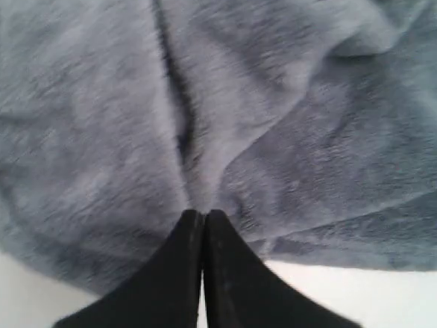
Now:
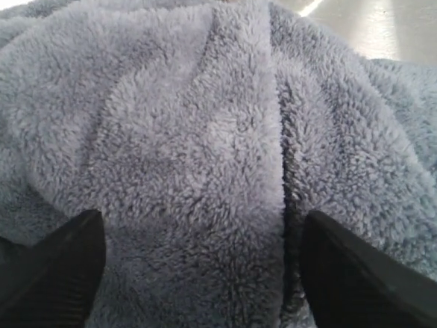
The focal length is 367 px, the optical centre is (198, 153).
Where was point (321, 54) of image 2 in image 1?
out of view
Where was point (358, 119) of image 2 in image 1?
out of view
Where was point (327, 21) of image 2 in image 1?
out of view
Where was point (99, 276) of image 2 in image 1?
on the gripper
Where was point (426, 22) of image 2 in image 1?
out of view
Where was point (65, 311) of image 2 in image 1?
on the gripper
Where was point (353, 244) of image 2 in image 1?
on the gripper
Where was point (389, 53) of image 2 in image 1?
out of view
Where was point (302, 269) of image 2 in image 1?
on the gripper
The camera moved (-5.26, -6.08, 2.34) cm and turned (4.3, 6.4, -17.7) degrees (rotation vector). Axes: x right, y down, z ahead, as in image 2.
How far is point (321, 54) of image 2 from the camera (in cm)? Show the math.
Same point in image 1: out of view, so can't triangulate
Depth by eye ≈ 14.7 cm
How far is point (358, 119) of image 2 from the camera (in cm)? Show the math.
Same point in image 1: out of view, so can't triangulate
Depth by eye ≈ 13.1 cm
